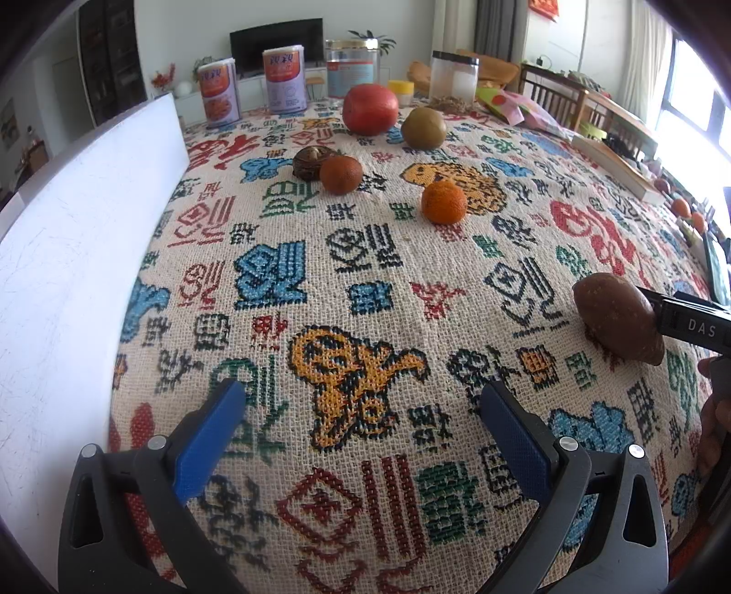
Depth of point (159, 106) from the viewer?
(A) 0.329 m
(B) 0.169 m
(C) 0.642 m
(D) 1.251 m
(B)

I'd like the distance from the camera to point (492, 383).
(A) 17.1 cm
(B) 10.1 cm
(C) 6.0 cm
(B)

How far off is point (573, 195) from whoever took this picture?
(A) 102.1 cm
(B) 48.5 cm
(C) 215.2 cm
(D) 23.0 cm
(D)

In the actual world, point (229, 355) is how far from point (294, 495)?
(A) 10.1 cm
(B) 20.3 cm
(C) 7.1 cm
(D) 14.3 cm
(C)

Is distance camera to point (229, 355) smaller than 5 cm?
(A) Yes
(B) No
(B)

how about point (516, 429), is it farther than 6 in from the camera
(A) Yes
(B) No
(B)

